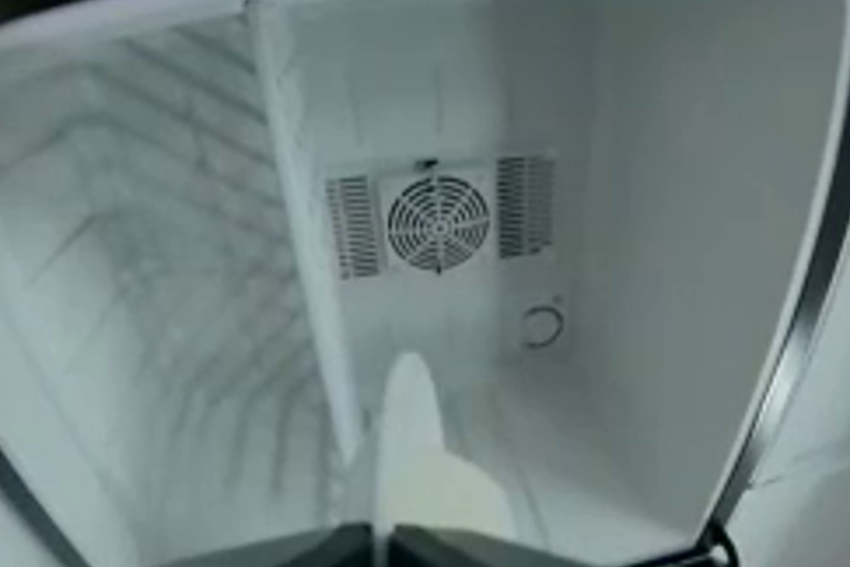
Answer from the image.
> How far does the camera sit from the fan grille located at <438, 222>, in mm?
approximately 405 mm
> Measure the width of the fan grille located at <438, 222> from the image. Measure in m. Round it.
approximately 0.08 m
